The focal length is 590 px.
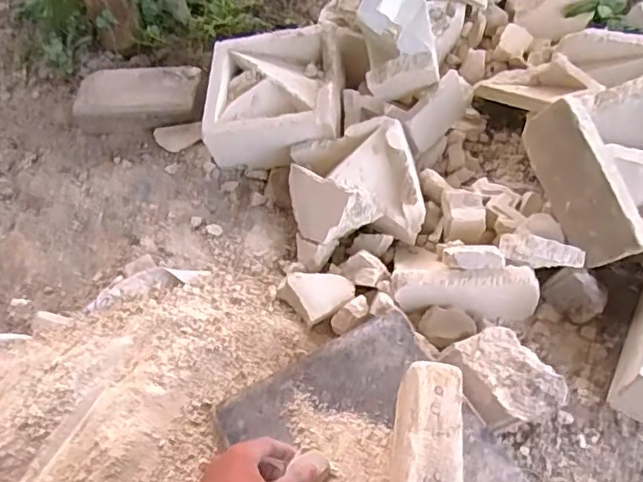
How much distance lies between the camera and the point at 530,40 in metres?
0.970

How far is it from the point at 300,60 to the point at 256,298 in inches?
15.94

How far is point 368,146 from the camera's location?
80.2 centimetres

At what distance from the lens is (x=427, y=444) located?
0.497 metres

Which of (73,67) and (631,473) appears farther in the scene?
(73,67)

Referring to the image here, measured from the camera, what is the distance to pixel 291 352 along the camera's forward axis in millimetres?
706

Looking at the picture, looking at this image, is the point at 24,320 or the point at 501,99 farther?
the point at 501,99

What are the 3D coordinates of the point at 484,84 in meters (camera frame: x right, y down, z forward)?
(0.260, -0.249, 0.933)

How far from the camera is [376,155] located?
795 mm

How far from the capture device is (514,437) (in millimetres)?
671

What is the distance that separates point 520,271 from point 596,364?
6.09 inches

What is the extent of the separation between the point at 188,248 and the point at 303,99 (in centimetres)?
27.3

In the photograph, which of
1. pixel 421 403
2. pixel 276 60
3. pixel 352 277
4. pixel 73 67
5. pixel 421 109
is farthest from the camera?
pixel 73 67

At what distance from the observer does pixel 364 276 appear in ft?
2.414

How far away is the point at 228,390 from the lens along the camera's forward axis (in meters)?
0.670

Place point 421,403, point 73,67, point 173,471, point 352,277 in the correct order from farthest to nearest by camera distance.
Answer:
point 73,67 > point 352,277 > point 173,471 > point 421,403

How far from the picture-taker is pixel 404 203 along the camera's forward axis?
29.73 inches

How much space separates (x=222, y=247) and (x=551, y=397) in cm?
46.7

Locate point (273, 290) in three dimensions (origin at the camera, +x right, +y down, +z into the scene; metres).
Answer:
(-0.062, 0.063, 0.756)

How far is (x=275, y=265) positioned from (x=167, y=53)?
0.513 metres

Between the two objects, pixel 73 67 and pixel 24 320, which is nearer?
pixel 24 320

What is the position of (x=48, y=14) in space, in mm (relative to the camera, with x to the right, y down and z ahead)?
(-524, -434, 1124)

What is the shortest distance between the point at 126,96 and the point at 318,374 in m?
0.589
